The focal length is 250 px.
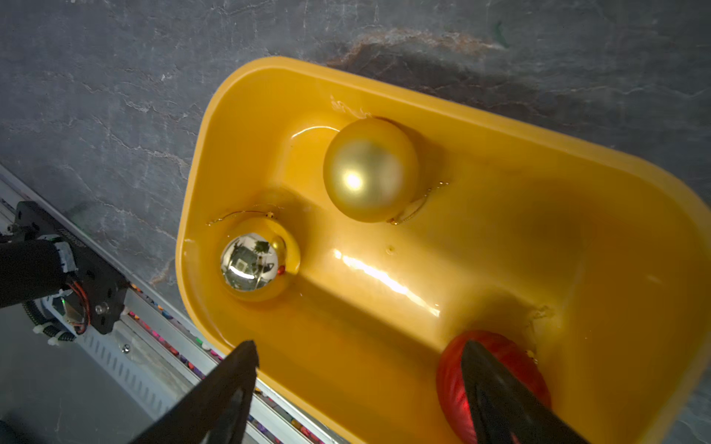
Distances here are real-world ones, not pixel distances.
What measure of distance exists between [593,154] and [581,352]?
4.77 inches

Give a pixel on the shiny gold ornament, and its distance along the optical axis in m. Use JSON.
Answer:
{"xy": [254, 261], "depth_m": 0.170}

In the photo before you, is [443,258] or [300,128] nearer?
[443,258]

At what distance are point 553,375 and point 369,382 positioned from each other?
0.380 feet

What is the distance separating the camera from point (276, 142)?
0.20 m

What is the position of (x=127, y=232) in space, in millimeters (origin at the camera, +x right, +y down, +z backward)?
(-254, 17, -275)

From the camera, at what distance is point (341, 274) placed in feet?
0.65

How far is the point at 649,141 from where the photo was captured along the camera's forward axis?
0.454 feet

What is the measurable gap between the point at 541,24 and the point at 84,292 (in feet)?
1.61

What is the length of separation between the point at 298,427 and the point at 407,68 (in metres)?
0.30

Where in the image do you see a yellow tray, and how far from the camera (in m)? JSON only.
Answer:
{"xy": [500, 250], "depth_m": 0.162}

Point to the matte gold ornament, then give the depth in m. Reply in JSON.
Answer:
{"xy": [371, 169], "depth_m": 0.136}

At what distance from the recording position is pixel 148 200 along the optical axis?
26.1 centimetres

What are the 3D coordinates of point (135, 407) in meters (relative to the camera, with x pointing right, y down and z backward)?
(-0.261, 0.210, -0.292)

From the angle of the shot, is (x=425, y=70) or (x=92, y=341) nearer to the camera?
(x=425, y=70)

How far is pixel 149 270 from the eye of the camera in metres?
0.27

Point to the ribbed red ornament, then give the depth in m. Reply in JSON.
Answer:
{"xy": [452, 378], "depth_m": 0.141}

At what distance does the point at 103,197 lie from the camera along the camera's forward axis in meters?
0.28

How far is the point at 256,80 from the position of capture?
0.457 feet

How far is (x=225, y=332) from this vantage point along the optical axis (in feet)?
0.54

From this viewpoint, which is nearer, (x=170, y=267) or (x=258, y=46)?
(x=258, y=46)
